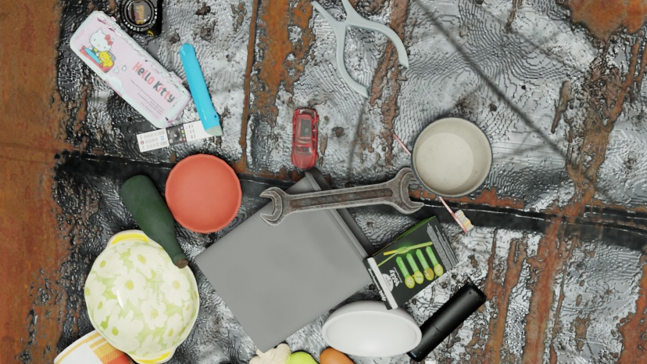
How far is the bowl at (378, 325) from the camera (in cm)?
108.7
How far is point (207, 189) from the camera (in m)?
1.105
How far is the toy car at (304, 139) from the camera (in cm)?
108.5
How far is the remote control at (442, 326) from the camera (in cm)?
110.8
